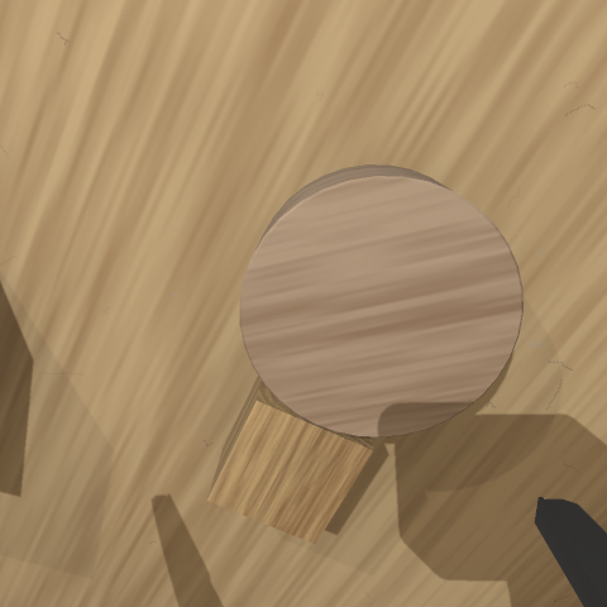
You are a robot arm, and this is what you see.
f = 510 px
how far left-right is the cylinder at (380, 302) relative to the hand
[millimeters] Right: 25 mm
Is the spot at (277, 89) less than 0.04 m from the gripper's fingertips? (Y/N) N
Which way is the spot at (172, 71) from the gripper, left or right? Left
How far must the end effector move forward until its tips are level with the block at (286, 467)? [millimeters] About 35 mm
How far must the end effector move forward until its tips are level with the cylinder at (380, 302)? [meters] About 0.032 m
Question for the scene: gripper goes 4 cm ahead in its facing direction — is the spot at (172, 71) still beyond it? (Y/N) Y
